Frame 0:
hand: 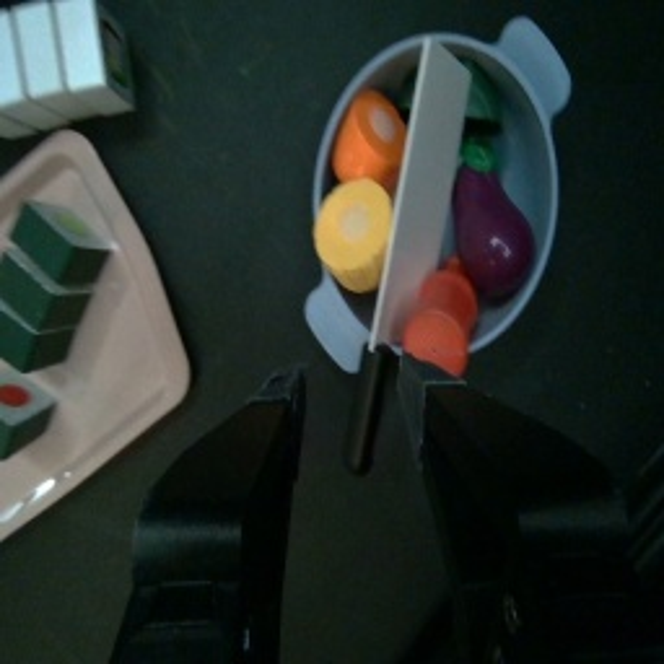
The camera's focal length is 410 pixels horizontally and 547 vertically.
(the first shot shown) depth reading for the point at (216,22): 25 centimetres
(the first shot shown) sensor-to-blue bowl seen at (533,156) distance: 22 centimetres
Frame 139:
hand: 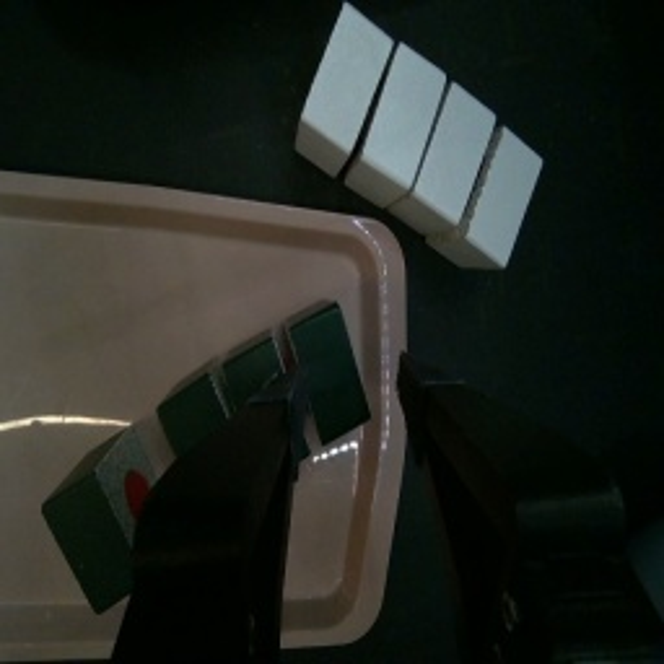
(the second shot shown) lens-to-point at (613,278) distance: 19 centimetres
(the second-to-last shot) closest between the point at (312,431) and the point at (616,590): the point at (616,590)
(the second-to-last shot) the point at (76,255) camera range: 24 centimetres
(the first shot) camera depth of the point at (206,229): 26 centimetres
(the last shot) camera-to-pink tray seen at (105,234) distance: 15 centimetres
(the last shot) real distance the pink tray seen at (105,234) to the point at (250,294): 6 centimetres
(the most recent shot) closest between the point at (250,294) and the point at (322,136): the point at (322,136)
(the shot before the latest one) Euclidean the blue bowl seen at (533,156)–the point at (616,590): 19 centimetres
